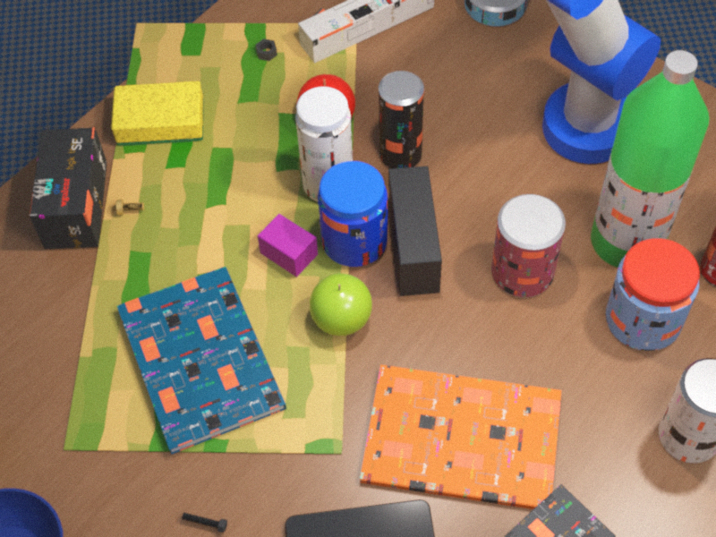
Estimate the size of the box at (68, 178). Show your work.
Real span ~ 14.7 cm
Endpoints: (62, 248), (74, 128)
Span in pixels = sqrt((74 - 62)**2 + (248 - 128)**2) = 121 px
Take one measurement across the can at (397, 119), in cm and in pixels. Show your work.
Real span ~ 5.1 cm
Endpoints: (379, 119), (422, 119)
Span in pixels = 422 - 379 = 43 px
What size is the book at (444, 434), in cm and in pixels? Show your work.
Real span ~ 20.0 cm
Endpoints: (370, 424), (555, 451)
Span in pixels = sqrt((555 - 370)**2 + (451 - 424)**2) = 187 px
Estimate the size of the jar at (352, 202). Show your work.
Real span ~ 12.7 cm
Endpoints: (352, 161), (352, 266)
Span in pixels = 266 - 161 = 105 px
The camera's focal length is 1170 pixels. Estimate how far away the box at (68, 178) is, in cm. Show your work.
Depth = focal length * real span / span in pixels = 1170 * 14.7 / 121 = 142.1 cm
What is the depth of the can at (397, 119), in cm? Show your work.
Depth = focal length * real span / span in pixels = 1170 * 5.1 / 43 = 138.8 cm
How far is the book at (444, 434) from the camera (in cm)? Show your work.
Depth = focal length * real span / span in pixels = 1170 * 20.0 / 187 = 125.1 cm
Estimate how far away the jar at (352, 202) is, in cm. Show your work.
Depth = focal length * real span / span in pixels = 1170 * 12.7 / 105 = 141.5 cm
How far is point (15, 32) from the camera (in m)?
2.548
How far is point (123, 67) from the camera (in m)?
2.486
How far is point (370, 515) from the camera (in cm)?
121.8
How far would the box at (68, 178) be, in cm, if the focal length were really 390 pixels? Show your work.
Depth = focal length * real span / span in pixels = 390 * 14.7 / 121 = 47.4 cm
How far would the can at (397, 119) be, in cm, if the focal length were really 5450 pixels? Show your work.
Depth = focal length * real span / span in pixels = 5450 * 5.1 / 43 = 646.4 cm
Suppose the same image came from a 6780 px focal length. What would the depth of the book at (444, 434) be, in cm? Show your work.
Depth = focal length * real span / span in pixels = 6780 * 20.0 / 187 = 725.1 cm
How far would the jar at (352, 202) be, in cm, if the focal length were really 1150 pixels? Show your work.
Depth = focal length * real span / span in pixels = 1150 * 12.7 / 105 = 139.1 cm
